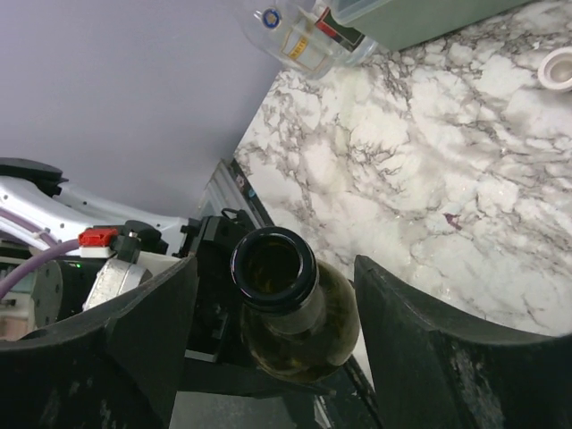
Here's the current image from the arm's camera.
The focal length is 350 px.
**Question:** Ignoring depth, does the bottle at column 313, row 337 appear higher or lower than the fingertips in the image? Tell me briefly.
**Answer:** In the image, the bottle at column 313, row 337 appears lower than the fingertips.

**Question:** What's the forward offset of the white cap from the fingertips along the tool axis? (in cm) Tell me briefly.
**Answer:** 20.7cm more.

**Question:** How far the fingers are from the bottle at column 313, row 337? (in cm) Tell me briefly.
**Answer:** Around 5.6cm to the bottle at column 313, row 337.

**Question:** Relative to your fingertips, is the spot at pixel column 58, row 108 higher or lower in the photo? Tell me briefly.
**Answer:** The spot at pixel column 58, row 108 is higher in the photo.

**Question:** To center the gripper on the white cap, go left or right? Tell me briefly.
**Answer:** Going by the photo, right.

